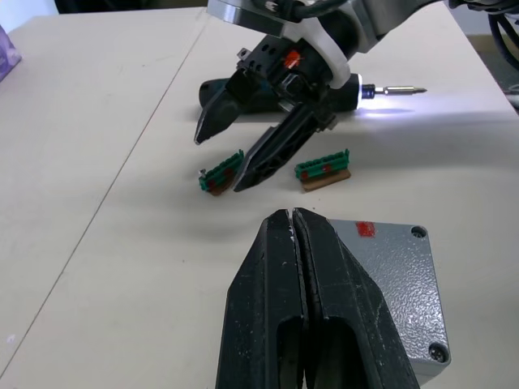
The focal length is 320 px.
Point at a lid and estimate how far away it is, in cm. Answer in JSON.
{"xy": [396, 283], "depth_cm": 15.0}
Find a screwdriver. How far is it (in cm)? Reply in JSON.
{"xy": [356, 90], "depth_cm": 32.7}
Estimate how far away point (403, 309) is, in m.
0.140
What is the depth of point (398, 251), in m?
0.162
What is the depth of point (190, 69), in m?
0.453
